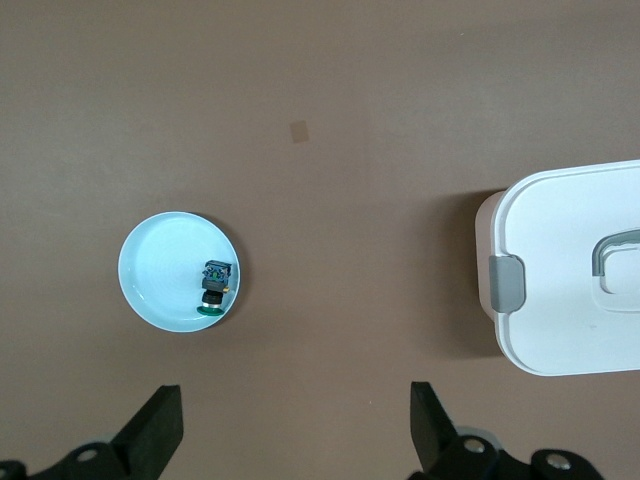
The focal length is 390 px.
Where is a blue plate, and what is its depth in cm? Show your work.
Pixel: (150, 260)
Edge pixels: (135, 227), (223, 316)
Size in pixels = √((223 - 135)² + (316 - 227)²) = 125 px
Physical size ≈ 18.7 cm
Distance from the camera = focal length × physical size / size in pixels = 390 × 18.7 / 125 = 58.3 cm
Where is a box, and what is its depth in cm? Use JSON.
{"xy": [570, 270], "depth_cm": 42.8}
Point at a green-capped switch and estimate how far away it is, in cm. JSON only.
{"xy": [213, 287], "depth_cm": 56.7}
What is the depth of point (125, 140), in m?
0.573
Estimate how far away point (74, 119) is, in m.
0.572
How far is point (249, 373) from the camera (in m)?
0.615
